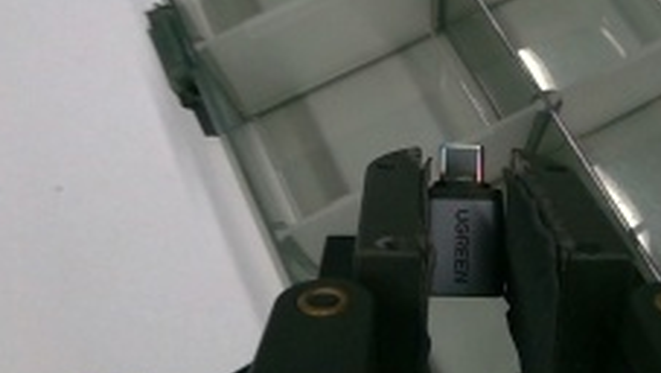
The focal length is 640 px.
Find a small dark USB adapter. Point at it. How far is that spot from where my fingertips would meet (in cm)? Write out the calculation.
Where the fingertips would meet: at (450, 191), depth ≈ 11.2 cm
Small dark USB adapter: at (464, 202), depth ≈ 9.5 cm
Forward = object depth − fingertip depth = 9.5 − 11.2 = -1.7 cm
Right of the fingertips ≈ 0.1 cm
Down from the fingertips ≈ 0.1 cm
Distance = √(forward² + right² + down²) = √((-1.7)² + 0.1² + 0.1²) = 1.7 cm
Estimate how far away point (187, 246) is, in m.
0.17
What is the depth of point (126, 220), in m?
0.17
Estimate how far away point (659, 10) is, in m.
0.19
